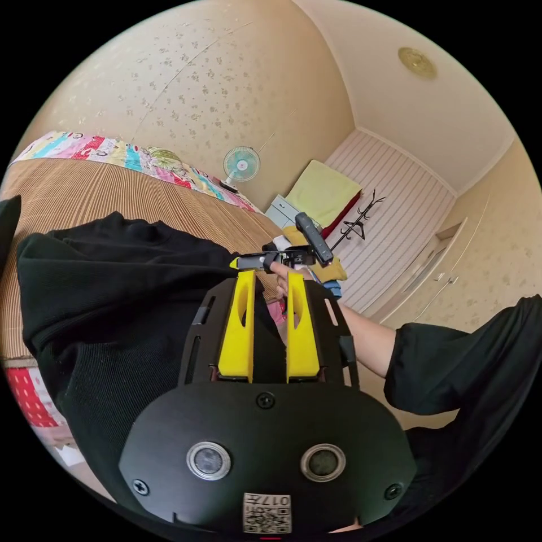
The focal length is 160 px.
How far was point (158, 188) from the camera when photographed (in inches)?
23.49

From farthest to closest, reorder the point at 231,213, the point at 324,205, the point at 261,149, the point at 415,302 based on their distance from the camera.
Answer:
the point at 324,205, the point at 261,149, the point at 415,302, the point at 231,213

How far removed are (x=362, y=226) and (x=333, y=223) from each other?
1.864ft

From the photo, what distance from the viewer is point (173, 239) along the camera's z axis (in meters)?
0.341

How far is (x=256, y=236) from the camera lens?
37.63 inches

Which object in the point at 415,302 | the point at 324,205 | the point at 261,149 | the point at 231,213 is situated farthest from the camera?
the point at 324,205

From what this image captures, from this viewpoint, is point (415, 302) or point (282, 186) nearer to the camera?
point (415, 302)

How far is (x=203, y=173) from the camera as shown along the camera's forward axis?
171.9 centimetres

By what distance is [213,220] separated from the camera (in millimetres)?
720

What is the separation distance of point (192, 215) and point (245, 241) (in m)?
0.285

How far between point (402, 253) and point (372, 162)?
202.6 centimetres

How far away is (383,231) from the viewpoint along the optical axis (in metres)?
2.618

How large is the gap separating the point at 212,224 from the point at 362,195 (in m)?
3.218

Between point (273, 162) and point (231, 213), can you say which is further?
point (273, 162)

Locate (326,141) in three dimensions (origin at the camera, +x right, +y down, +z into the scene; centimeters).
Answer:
(109.1, -280.8, 248.0)

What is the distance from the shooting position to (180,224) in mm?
499

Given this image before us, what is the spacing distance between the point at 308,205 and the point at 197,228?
283.2 centimetres

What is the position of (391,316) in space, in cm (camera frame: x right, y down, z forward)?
(156.9, 52.7, 174.1)

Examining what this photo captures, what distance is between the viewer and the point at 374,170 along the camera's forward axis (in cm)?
246.8

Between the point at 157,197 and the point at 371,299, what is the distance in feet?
11.648

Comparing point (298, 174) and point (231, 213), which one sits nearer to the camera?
point (231, 213)

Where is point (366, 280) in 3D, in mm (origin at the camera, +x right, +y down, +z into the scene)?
(1893, 79, 2927)

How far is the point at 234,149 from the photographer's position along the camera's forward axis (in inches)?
58.71
